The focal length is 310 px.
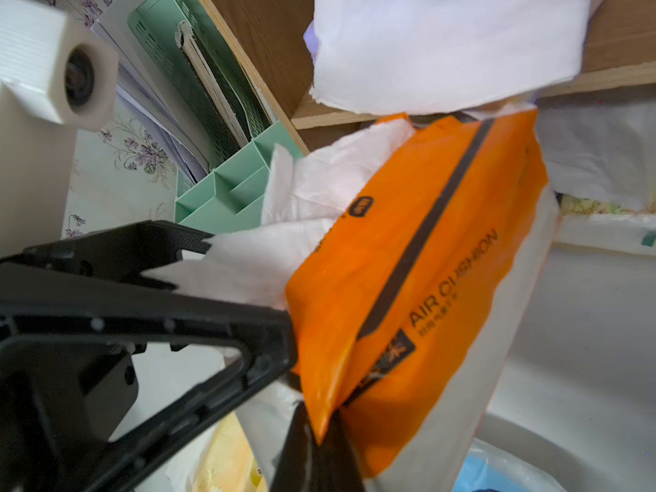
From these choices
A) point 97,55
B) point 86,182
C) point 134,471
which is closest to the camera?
point 134,471

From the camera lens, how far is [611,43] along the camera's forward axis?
15.3cm

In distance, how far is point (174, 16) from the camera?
51.2cm

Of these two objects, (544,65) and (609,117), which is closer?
(544,65)

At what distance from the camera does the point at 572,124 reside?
0.235 m

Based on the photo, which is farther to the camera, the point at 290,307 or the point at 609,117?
the point at 609,117

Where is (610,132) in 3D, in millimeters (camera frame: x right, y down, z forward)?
(195, -73, 229)

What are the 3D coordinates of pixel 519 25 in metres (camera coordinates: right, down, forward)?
(0.082, -0.088, 0.140)

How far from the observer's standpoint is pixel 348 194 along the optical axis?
11.5cm

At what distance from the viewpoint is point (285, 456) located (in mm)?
73

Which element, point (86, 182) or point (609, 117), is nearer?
point (609, 117)

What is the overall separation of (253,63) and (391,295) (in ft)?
0.733

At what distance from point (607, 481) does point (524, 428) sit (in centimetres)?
4.7

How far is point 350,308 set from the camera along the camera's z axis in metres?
0.083

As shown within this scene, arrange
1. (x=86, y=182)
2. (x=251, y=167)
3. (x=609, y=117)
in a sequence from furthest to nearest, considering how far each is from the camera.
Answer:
1. (x=86, y=182)
2. (x=251, y=167)
3. (x=609, y=117)

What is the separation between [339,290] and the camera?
0.089 m

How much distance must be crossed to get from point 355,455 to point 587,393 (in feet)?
0.818

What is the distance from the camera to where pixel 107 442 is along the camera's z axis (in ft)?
0.286

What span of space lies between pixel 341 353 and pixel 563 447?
0.247 metres

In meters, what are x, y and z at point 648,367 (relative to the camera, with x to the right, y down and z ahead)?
(0.220, 0.078, 0.231)

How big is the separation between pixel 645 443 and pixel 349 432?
252 mm

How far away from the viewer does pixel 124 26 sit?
0.439 m

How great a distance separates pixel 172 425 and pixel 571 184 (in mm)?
268
